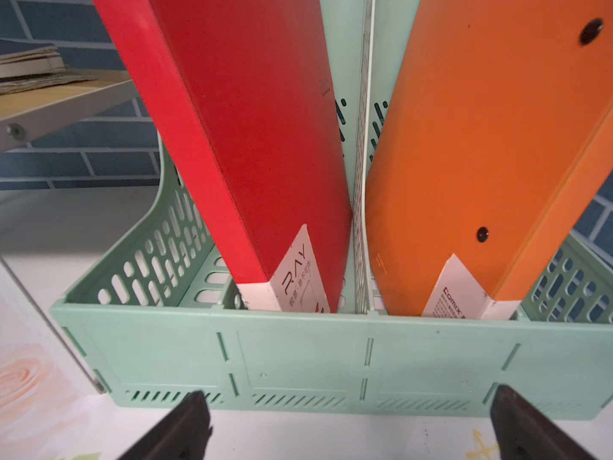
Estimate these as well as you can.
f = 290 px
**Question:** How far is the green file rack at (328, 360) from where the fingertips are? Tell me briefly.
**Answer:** 0.071 m away.

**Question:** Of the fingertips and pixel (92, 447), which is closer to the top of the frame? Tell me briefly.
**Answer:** The fingertips are nearer the top of the frame than pixel (92, 447).

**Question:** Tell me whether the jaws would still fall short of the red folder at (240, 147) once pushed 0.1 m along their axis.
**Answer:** no

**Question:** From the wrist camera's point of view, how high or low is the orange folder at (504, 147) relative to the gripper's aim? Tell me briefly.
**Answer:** That's 0.059 m up, gripper frame.

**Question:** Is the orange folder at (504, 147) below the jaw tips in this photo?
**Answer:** No.

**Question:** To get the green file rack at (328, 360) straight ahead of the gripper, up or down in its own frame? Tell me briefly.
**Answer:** It's down.

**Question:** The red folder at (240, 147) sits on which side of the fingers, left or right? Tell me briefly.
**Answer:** Left, judging by the image.

